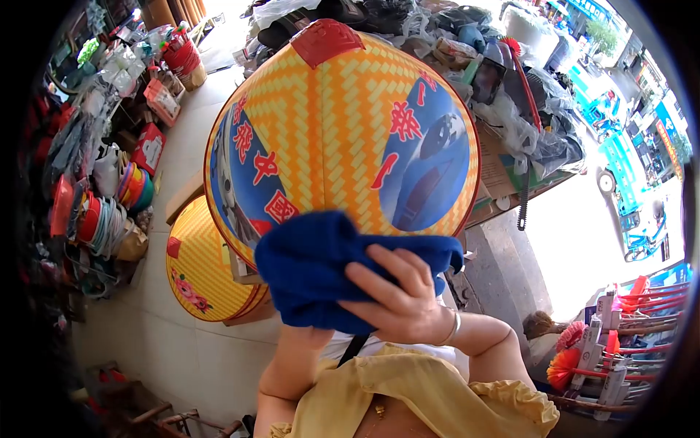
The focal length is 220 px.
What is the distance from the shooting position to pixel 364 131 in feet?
0.570

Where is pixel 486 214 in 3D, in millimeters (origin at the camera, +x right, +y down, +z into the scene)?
(274, 5, 411)

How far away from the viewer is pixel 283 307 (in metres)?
0.199

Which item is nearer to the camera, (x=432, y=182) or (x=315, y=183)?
(x=315, y=183)

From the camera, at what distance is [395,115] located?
0.178 metres

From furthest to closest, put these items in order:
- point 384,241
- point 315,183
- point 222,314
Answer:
point 222,314 > point 384,241 > point 315,183

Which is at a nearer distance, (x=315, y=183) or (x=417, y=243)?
(x=315, y=183)

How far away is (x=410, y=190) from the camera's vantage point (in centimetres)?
20.9

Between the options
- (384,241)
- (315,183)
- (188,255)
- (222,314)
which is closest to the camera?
(315,183)

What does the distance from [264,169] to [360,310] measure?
0.521 ft

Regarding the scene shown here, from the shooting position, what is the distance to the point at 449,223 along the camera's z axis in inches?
9.81

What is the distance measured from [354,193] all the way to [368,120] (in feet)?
0.207

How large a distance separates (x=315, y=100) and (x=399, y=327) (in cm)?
21.4

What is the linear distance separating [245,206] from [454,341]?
318 mm

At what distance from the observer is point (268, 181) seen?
196mm

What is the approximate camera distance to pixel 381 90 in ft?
0.541

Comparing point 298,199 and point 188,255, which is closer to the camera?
point 298,199

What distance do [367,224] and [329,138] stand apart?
85mm

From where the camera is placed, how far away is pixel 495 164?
0.437 m

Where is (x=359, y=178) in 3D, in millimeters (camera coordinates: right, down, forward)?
(3, -28, 188)

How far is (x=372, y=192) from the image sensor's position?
0.197m

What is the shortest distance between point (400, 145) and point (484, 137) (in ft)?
1.314

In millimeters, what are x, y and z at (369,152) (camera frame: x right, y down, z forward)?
(11, -49, 181)
